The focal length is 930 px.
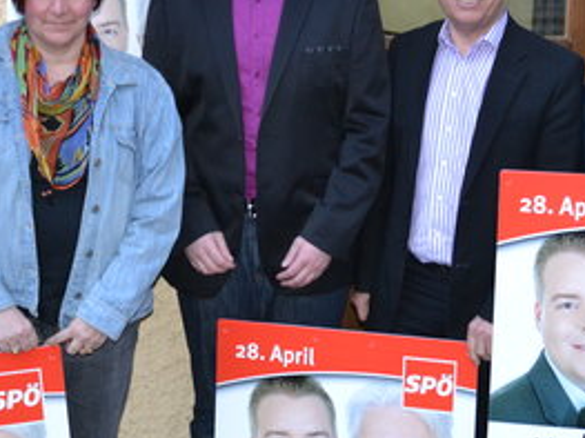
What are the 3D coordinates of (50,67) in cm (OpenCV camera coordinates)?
(-58, -36, 218)

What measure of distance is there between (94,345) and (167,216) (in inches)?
13.7

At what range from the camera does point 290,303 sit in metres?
2.49

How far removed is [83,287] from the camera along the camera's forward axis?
2.19 meters

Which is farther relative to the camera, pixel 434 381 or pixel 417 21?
pixel 417 21

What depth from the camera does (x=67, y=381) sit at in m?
2.35

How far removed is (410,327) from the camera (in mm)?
2520

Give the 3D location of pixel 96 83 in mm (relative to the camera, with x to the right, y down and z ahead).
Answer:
(-468, -324, 2175)

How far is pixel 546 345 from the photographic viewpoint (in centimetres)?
222

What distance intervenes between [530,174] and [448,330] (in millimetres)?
508

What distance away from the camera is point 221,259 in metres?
2.38

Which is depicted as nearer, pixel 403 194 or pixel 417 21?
pixel 403 194

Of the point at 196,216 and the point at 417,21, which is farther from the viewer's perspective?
the point at 417,21

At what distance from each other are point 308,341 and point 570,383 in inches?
24.8

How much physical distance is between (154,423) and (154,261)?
1.32 metres

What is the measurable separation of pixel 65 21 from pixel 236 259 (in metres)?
0.77

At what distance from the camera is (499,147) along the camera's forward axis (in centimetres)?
233

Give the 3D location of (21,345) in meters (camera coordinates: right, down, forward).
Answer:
(-0.63, 0.29, 2.16)

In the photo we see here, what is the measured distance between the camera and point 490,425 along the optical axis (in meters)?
2.27

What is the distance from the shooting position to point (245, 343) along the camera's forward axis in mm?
2372

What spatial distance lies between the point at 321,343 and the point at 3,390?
0.77 m
